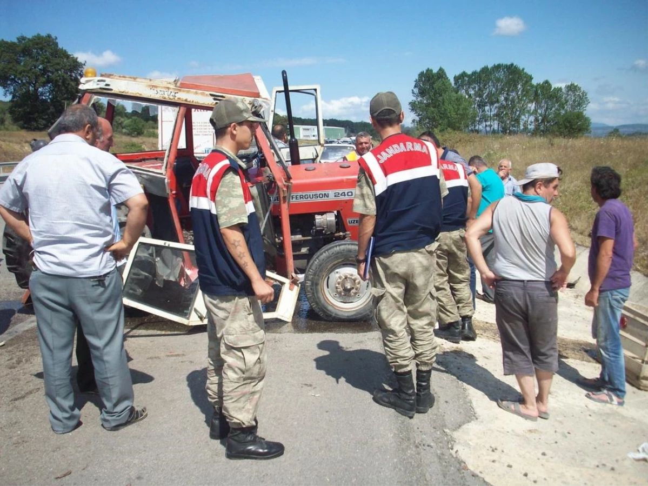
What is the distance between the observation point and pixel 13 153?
31699 millimetres

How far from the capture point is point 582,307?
6412 mm

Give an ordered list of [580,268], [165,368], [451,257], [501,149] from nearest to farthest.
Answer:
[165,368] < [451,257] < [580,268] < [501,149]

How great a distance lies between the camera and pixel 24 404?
352cm

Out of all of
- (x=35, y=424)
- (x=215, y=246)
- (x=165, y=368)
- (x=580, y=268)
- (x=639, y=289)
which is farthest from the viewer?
(x=580, y=268)

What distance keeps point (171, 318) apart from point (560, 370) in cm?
366

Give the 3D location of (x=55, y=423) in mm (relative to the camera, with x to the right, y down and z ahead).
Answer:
(-1716, 1153, 3140)

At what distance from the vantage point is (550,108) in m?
74.3

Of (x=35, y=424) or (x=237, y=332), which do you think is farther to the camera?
(x=35, y=424)

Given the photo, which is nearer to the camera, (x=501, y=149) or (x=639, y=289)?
(x=639, y=289)

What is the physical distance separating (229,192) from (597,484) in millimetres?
2603

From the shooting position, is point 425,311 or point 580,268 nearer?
point 425,311

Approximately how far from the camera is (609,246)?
3608 mm

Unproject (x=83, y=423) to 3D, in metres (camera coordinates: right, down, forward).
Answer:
(-1.60, 1.20, 3.27)

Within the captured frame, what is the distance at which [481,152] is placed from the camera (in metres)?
22.6

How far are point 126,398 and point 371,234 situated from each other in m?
1.94

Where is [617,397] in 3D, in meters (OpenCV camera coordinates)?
(2.24, 1.17, 3.74)

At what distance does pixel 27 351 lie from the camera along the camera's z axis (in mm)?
4521

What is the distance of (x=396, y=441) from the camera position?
10.1 ft

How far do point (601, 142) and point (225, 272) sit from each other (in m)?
18.3

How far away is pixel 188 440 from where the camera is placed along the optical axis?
3079 millimetres

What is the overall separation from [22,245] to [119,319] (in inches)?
121

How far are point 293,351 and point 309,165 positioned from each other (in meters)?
2.46
